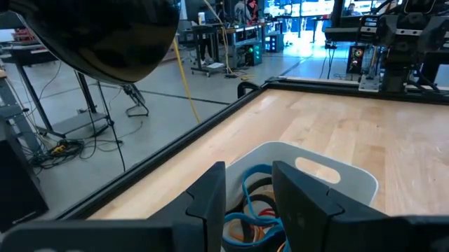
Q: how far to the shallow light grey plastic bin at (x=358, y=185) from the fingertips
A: ~0.193 meters
